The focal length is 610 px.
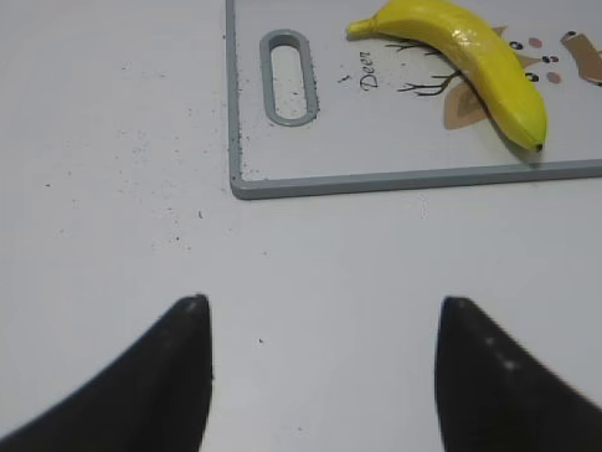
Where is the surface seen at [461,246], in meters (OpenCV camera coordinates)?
(0.103, 0.013, 0.390)

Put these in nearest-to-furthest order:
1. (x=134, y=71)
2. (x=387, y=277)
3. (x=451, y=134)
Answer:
(x=387, y=277)
(x=451, y=134)
(x=134, y=71)

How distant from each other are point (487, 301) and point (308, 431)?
5.13 inches

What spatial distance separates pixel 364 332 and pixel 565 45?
30.8 centimetres

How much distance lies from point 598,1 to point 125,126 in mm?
418

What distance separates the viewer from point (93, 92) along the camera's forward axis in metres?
0.480

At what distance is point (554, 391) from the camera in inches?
3.36

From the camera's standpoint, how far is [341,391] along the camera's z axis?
341 mm

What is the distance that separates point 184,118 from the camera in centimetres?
46.1

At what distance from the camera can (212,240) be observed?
1.308ft

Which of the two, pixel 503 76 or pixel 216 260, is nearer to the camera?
pixel 216 260

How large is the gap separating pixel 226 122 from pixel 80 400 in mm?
389

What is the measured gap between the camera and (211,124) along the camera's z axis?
0.456 meters

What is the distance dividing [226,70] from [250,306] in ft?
0.699

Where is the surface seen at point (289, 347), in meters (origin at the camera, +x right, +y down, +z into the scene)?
(-0.006, 0.069, 0.356)

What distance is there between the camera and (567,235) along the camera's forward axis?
1.289 ft

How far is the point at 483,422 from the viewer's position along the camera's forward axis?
94 millimetres

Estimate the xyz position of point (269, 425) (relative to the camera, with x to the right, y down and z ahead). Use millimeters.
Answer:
(-16, 105, 332)

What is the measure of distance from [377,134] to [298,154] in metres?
0.061

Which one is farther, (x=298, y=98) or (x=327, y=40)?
(x=327, y=40)

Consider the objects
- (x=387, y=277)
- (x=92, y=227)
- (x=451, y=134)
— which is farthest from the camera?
(x=451, y=134)

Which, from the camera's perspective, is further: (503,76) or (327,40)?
(327,40)

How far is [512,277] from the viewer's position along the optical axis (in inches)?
14.86
